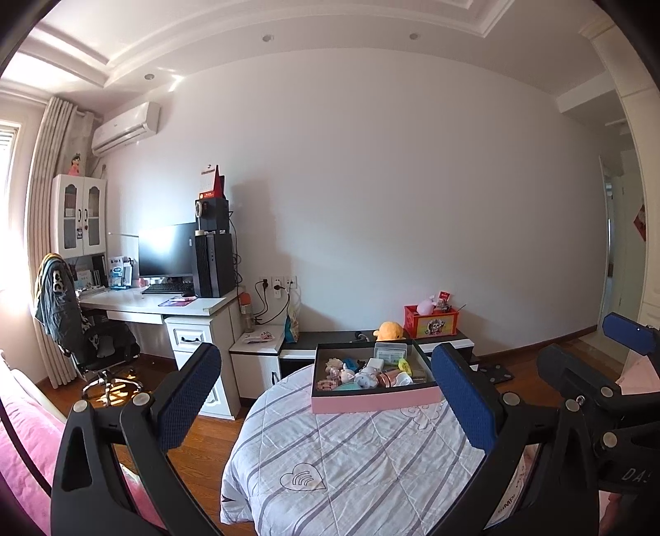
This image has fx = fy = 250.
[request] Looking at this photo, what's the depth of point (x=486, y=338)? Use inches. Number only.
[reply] 67.9
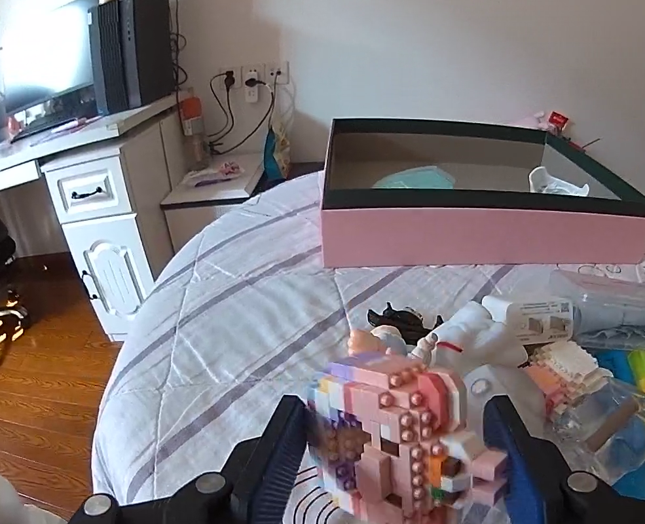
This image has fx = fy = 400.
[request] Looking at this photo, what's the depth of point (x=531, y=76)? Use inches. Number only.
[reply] 50.1
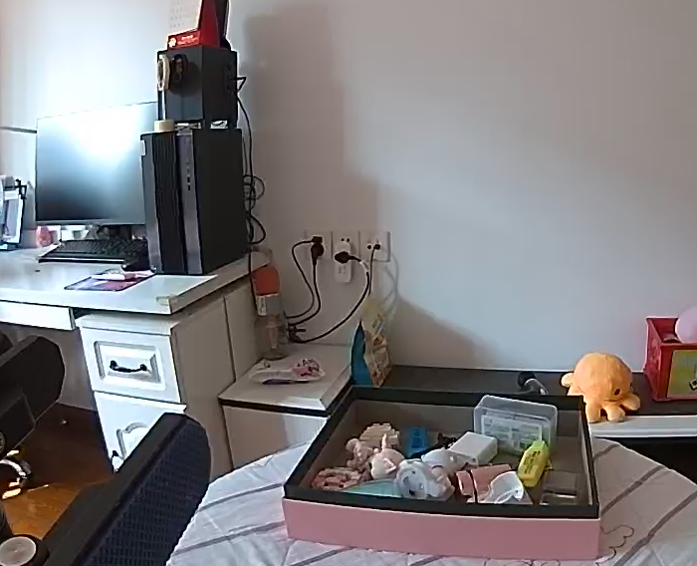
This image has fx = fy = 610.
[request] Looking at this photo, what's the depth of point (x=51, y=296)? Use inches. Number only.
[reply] 58.4
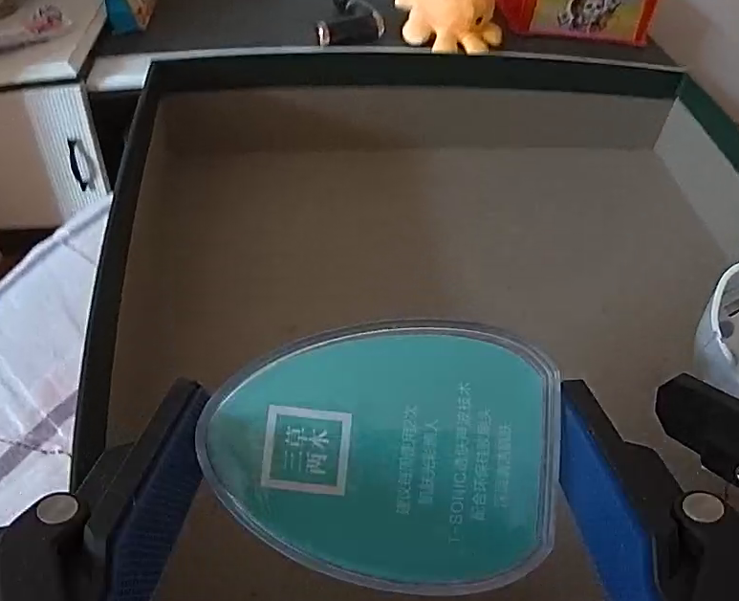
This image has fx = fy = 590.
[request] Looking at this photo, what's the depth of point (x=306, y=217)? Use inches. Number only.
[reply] 10.1
